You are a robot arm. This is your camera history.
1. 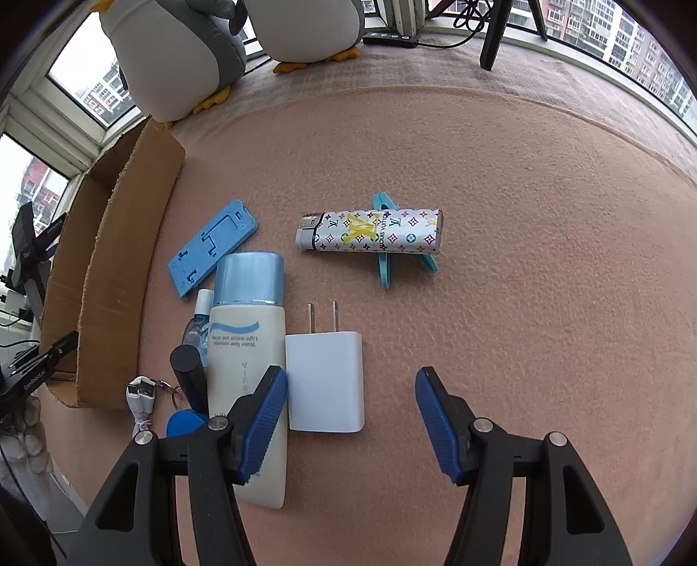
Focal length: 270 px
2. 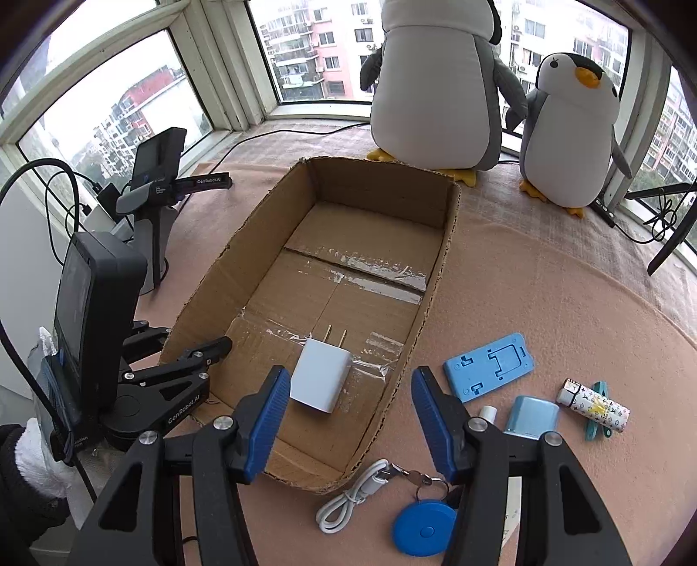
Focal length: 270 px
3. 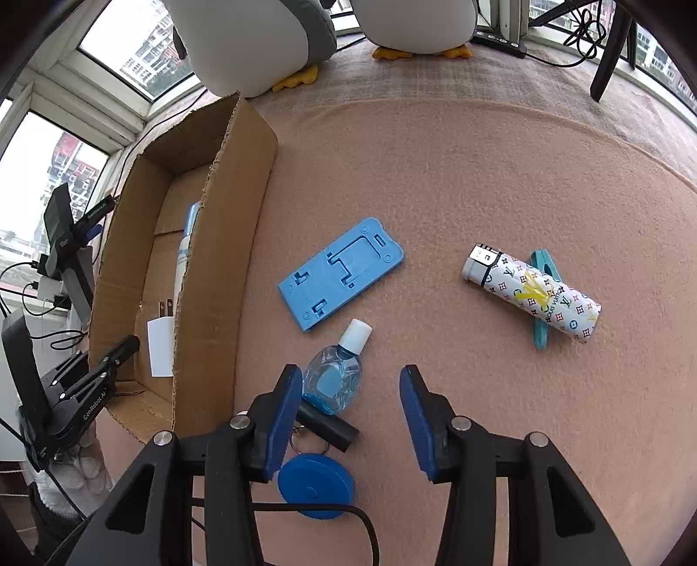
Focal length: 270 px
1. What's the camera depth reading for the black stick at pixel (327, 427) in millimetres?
Around 143 millimeters.
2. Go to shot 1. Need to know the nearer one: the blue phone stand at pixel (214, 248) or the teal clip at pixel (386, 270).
The teal clip.
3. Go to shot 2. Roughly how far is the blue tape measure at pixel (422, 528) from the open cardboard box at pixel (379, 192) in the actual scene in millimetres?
Around 304 millimeters.
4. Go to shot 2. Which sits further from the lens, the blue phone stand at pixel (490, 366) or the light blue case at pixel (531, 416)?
The blue phone stand.
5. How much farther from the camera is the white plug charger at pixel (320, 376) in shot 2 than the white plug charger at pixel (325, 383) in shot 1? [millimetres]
67 millimeters.
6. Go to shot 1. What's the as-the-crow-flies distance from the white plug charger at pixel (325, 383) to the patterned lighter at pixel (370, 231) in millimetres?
Around 77 millimeters.
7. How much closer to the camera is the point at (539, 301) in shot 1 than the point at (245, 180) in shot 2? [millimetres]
245 millimeters.
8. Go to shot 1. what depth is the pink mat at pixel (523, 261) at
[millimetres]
Around 133 millimeters.
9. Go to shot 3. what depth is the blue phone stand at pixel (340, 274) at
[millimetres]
Around 163 millimeters.
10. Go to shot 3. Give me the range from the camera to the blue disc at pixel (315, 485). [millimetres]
Around 138 millimeters.
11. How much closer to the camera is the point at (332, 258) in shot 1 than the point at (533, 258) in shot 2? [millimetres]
81 millimeters.
